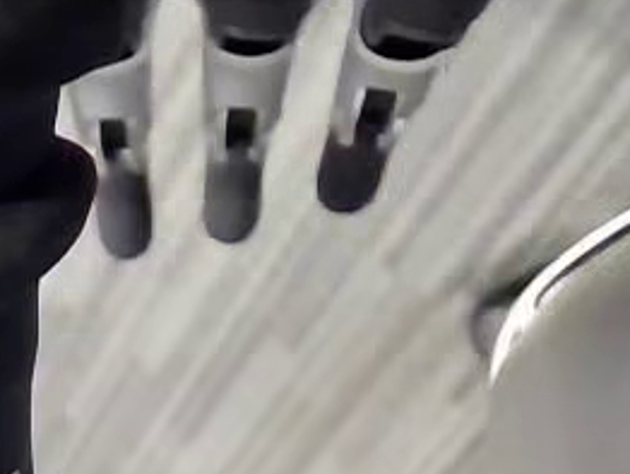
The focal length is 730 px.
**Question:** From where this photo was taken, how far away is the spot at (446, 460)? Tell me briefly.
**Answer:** About 22.5 inches.

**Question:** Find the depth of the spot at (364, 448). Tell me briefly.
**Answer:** It's 23.3 inches away.

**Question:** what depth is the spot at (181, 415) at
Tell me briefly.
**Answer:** It's 25.3 inches away.

